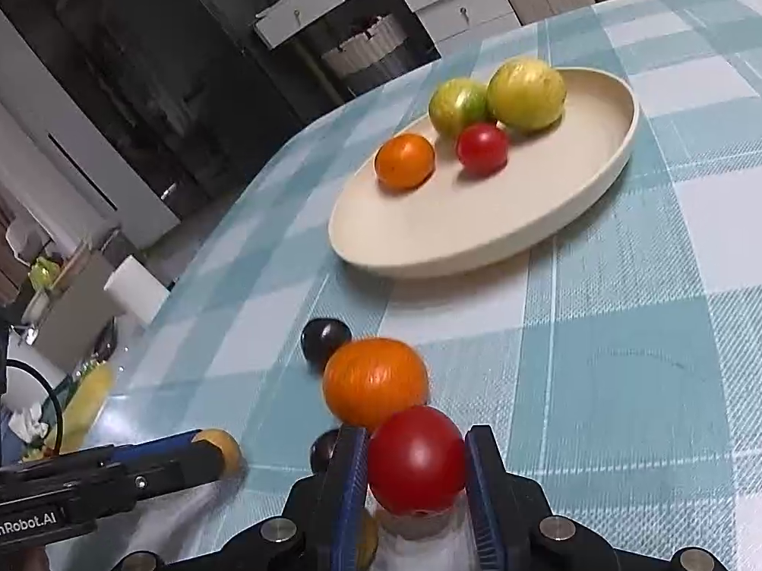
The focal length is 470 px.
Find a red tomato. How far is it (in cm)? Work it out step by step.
Position in the image: (415, 452)
Edges: (413, 406), (418, 513)
Size in the image = sqrt((418 - 413)^2 + (513 - 406)^2) = 107 px
Physical size: about 2.9 cm
Distance = focal length * physical size / size in the image = 470 * 2.9 / 107 = 12.7 cm
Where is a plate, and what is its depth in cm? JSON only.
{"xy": [453, 225], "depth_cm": 25.4}
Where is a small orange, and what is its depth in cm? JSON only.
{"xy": [406, 157], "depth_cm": 28.9}
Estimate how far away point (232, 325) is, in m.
0.332
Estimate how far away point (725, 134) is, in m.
0.189
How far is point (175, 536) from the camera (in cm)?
21.0
